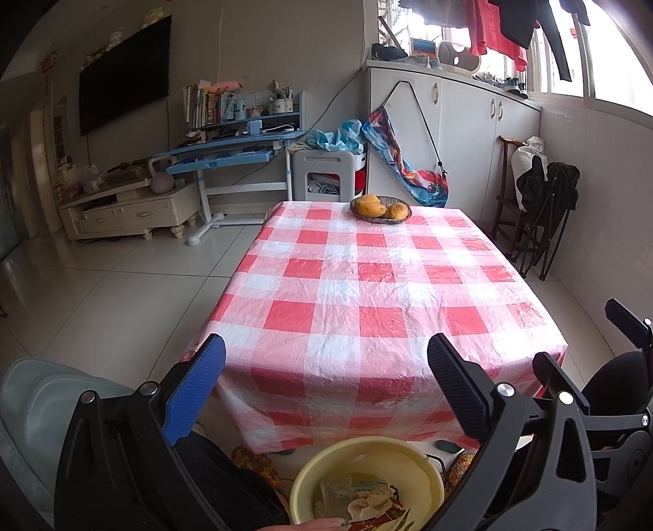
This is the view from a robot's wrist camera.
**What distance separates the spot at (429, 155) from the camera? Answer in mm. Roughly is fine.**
About 1220 mm.

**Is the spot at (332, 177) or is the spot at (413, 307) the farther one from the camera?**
The spot at (332, 177).

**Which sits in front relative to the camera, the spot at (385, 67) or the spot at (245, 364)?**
The spot at (245, 364).

